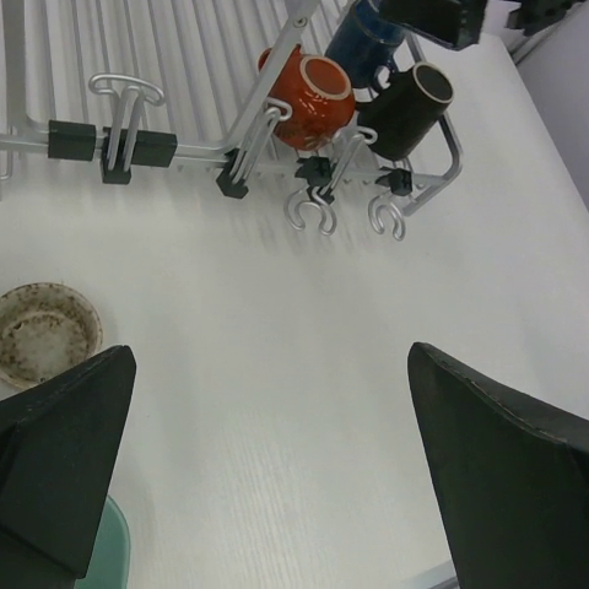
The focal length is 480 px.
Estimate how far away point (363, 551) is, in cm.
37.6
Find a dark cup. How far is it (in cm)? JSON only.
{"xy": [403, 113], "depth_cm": 45.5}
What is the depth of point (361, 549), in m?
0.376
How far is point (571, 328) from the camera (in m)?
0.593
